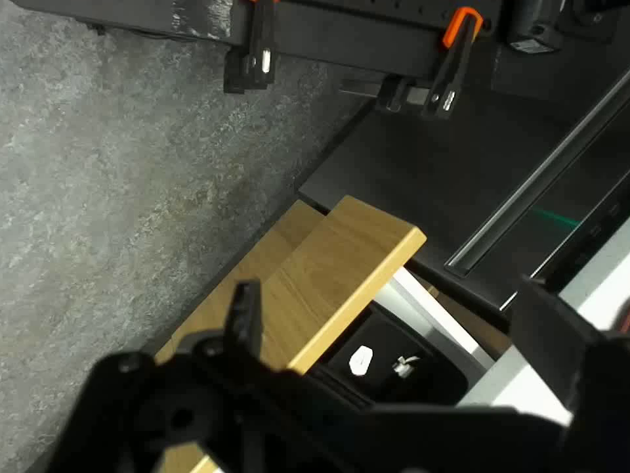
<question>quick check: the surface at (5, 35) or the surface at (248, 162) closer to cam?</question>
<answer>The surface at (5, 35), I think.</answer>
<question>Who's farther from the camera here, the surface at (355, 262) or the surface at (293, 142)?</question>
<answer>It's the surface at (293, 142).</answer>
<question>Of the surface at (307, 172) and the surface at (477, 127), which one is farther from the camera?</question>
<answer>I think the surface at (307, 172).</answer>
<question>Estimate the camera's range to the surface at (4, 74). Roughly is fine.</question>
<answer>Estimated at 1010 mm.</answer>
